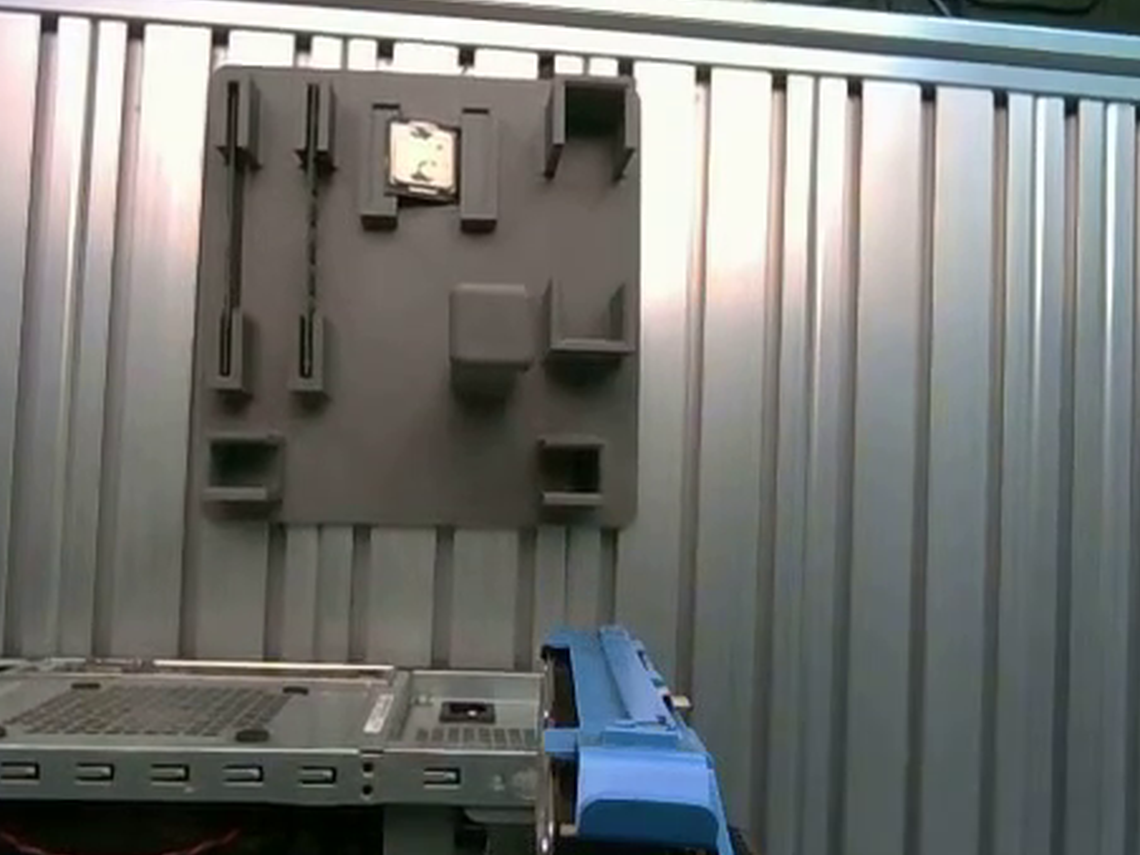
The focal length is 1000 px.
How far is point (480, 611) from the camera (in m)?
0.483
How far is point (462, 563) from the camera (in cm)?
48.3
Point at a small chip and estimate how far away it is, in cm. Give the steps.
Location: (422, 147)
Endpoints: (423, 122), (423, 197)
Size in pixels = 197 - 122 = 75 px
Real size ≈ 3.6 cm
Distance = focal length · real size / size in pixels = 1000 · 3.6 / 75 = 48.0 cm
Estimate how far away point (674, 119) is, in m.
0.505
